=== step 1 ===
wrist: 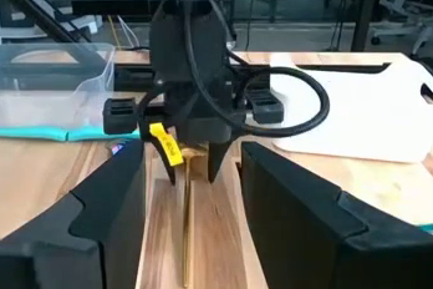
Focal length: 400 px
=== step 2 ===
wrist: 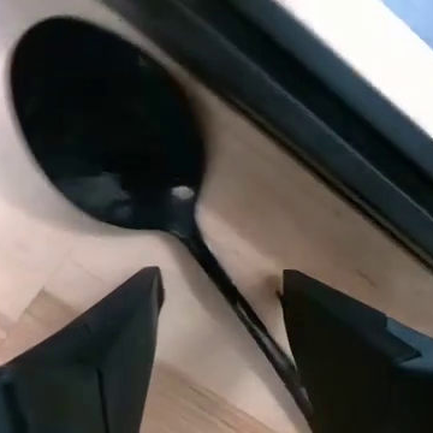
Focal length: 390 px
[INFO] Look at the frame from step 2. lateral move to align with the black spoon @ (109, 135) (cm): 2.7 to the left
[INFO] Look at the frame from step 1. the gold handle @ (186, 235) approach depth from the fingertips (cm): 20.7
